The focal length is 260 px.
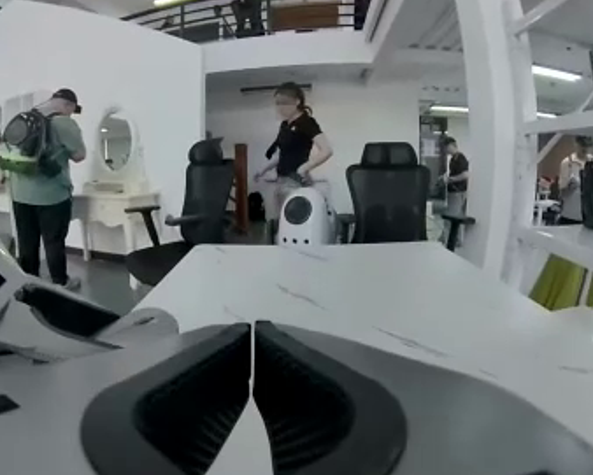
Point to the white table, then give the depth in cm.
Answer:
(393, 312), 42.1 cm

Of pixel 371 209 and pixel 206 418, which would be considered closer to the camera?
pixel 206 418

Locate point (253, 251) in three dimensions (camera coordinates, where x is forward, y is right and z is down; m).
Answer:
(0.695, -0.111, 0.038)

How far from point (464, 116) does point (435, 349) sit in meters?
6.024

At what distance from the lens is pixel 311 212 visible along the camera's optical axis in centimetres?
152.9

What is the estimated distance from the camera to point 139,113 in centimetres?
193.5

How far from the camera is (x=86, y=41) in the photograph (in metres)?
1.732

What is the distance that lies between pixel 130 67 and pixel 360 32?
281.9 cm

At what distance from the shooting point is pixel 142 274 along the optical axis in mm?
1221

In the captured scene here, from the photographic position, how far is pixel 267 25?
298.7cm

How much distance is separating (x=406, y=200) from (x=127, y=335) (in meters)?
1.581

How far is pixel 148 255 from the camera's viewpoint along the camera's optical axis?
1.467m

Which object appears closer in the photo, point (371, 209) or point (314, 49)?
point (371, 209)

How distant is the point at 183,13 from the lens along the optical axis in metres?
2.928

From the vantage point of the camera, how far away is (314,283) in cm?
53.0

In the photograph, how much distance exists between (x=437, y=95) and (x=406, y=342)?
5546 millimetres

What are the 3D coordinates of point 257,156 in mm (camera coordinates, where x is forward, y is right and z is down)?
(4345, -657, -1370)

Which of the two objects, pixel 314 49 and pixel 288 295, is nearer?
pixel 288 295
